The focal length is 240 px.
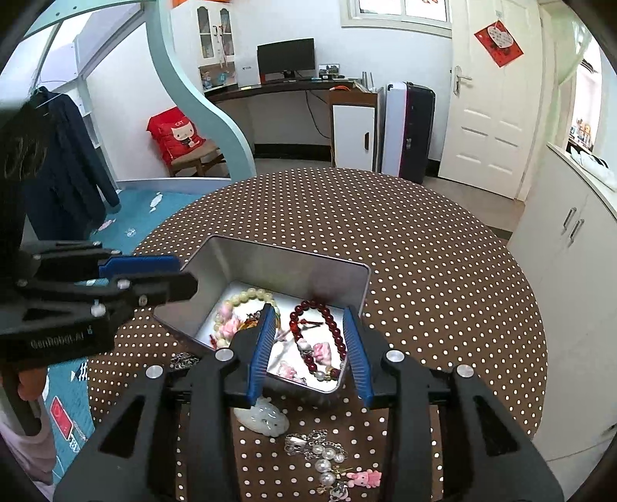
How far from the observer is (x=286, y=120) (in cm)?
206.1

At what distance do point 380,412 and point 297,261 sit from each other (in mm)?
139

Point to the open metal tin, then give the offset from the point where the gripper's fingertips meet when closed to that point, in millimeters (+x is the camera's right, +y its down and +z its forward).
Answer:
(293,258), offset (-13, -31, 59)

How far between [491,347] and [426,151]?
1.607 meters

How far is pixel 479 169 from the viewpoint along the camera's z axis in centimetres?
158.2

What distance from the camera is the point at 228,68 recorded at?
5.316 feet

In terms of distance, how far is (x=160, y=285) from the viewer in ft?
0.372

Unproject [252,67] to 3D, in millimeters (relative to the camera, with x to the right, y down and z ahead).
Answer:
(-510, -1690, 1657)

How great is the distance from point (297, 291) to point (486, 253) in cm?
24.9

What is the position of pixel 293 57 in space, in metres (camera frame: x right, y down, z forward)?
(-0.124, -1.626, 1.499)

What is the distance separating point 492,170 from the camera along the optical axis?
1.521 m

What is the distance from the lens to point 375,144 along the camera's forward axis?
55.70 inches

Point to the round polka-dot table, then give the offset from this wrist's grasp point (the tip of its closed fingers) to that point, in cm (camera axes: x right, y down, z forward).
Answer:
[444,270], offset (15.3, -1.5, 10.9)

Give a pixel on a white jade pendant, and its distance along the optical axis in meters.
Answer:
[263,420], 0.143 meters

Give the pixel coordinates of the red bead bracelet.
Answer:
[332,321]

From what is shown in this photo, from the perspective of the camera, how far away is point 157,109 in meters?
1.309

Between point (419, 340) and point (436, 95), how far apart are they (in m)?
2.034

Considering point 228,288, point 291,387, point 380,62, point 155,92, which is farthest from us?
point 380,62

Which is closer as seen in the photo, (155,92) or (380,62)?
(155,92)

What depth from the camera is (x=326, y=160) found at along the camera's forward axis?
2187mm

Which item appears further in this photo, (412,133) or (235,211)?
(412,133)
